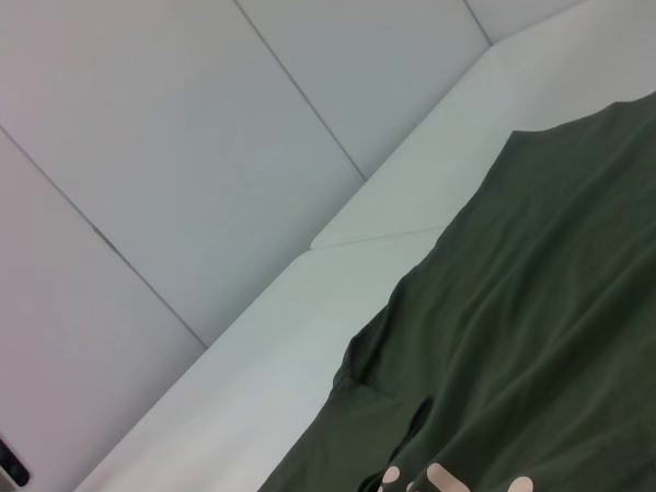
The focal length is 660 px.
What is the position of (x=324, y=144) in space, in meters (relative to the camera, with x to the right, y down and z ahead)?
(-0.006, -0.175, 1.141)

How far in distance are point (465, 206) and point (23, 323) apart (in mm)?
609

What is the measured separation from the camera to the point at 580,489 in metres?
0.329

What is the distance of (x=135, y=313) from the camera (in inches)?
38.67

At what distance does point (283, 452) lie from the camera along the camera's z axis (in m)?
0.585

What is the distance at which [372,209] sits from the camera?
988 mm

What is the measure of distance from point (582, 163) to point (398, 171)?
43.6 centimetres

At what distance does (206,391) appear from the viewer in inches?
32.70

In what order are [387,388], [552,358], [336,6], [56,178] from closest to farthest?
[552,358], [387,388], [56,178], [336,6]

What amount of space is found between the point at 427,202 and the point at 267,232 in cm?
32.0

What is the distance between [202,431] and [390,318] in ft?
0.857

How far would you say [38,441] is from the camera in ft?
2.995

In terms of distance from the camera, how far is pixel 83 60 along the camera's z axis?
37.40 inches

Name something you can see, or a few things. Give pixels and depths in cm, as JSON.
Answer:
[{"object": "shirt", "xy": [543, 369], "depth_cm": 42.4}]

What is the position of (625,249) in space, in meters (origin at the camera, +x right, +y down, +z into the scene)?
(0.219, 0.002, 0.492)

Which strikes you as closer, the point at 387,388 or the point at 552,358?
the point at 552,358

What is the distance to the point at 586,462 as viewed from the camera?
1.104 ft

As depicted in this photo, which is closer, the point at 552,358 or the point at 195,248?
the point at 552,358
